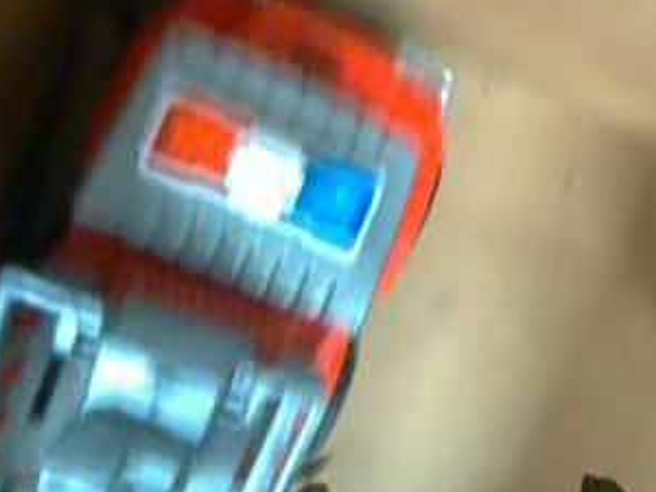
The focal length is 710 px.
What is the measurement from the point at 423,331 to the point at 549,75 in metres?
0.068

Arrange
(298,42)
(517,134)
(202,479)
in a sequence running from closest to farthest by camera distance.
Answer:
1. (202,479)
2. (298,42)
3. (517,134)

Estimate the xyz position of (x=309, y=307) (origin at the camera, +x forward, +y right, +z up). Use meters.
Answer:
(0.100, -0.002, -0.009)

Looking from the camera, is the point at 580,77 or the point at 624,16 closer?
the point at 624,16

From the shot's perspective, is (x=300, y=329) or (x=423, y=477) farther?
(x=423, y=477)

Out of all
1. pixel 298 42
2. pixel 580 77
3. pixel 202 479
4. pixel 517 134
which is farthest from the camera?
pixel 517 134

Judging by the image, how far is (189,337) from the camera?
9.3 centimetres

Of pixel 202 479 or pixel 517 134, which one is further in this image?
pixel 517 134

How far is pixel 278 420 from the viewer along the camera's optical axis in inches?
3.71

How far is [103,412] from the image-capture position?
0.092 meters

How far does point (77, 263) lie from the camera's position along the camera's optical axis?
0.095 metres

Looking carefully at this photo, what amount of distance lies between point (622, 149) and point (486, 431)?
0.266ft

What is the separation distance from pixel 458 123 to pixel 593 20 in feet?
0.214

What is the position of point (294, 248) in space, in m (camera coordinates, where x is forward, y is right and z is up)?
(0.098, -0.004, 0.000)

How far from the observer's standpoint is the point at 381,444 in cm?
17.7

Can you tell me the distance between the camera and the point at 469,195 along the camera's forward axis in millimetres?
172

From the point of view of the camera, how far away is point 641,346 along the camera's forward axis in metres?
0.182

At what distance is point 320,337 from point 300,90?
3.4 centimetres

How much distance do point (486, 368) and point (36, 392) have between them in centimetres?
11.6

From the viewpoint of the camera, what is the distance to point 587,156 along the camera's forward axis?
0.570 ft

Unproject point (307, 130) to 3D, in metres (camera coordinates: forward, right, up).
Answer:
(0.099, -0.002, 0.016)

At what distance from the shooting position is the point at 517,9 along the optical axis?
113mm
